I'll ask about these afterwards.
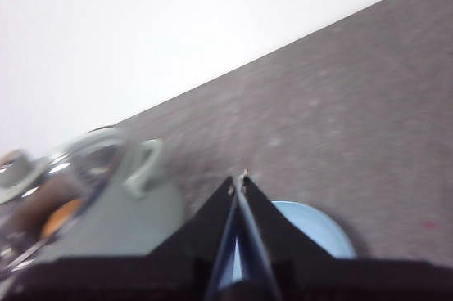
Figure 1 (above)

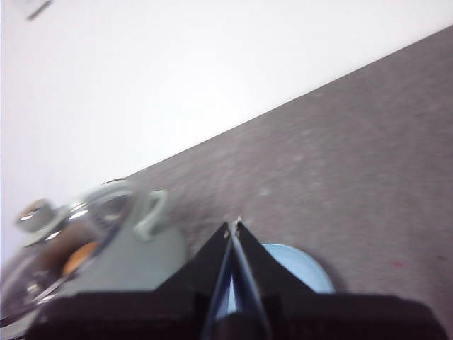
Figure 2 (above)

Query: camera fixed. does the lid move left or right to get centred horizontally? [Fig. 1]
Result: right
